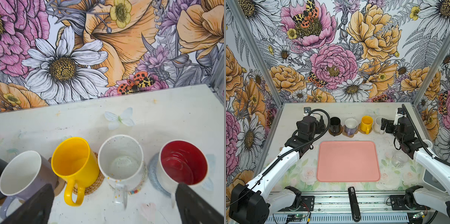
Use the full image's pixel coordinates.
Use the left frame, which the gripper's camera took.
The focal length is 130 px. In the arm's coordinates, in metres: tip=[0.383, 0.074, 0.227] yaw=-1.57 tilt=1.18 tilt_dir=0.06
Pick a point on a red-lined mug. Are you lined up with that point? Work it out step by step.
Red-lined mug: pixel (183, 163)
Where the gripper would land if lowered vertically: (129, 218)
Error right in the image ≈ 0.136 m
Error up in the image ≈ 0.093 m
Image right, in the arm's axes = (cos(yaw), sin(yaw)) = (cos(-1.57), sin(-1.57)) = (0.001, -1.000)
Image up, in the arm's axes = (-sin(yaw), cos(yaw)) = (1.000, 0.001)
Move = error right * image right + error up * image up = 0.136 * (0.001, -1.000) + 0.093 * (1.000, 0.001) = (0.093, -0.136) m
New position = tip + move = (0.383, 0.074) + (0.093, -0.136) = (0.476, -0.062) m
Distance to move = sqrt(0.093^2 + (-0.136)^2) = 0.165 m
Lined up (within 0.02 m)? 0.165 >= 0.02, so no
